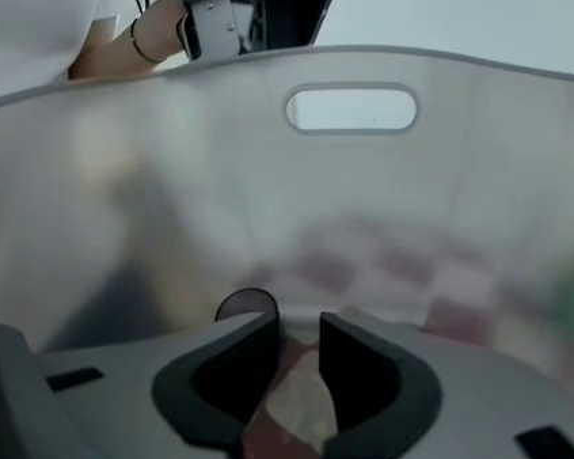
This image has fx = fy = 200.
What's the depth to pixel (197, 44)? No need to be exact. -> Roughly 4 in
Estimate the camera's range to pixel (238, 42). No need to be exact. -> Roughly 4 in
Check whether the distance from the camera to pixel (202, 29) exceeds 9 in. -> No
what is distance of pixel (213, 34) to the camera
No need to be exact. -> Roughly 4 in
